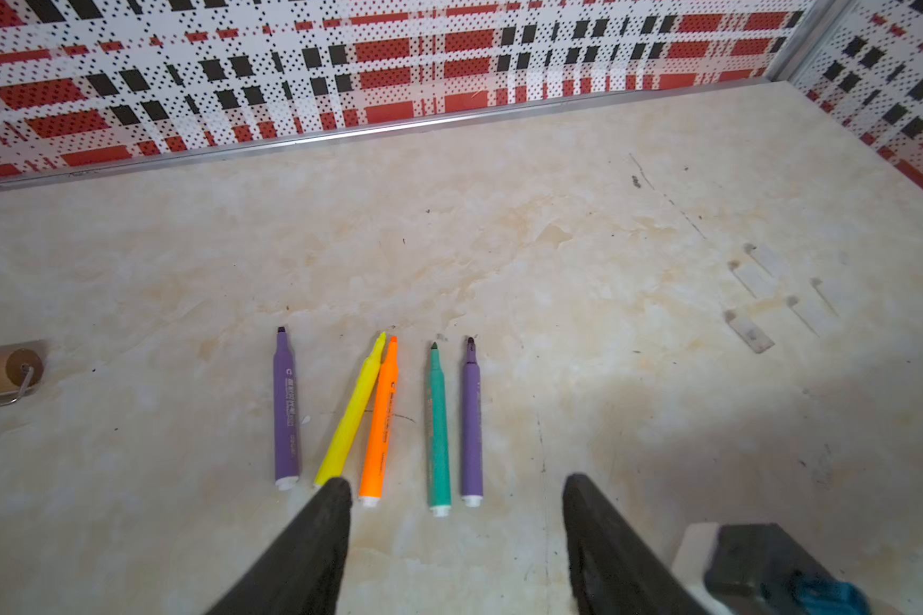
### Before grasping the teal-green pen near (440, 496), should you move the gripper right? Answer yes or no.
no

### the depth at the teal-green pen? Spell it out.
twenty-five centimetres

